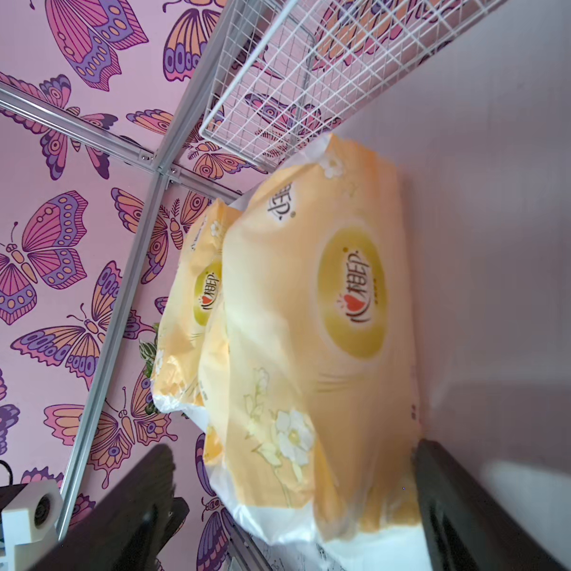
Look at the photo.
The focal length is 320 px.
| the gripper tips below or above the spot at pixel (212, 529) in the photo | above |
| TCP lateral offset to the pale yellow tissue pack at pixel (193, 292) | left by 6.6 centimetres |
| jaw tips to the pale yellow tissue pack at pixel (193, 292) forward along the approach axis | 11.6 centimetres |
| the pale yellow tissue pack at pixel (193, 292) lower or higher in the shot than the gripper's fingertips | higher |
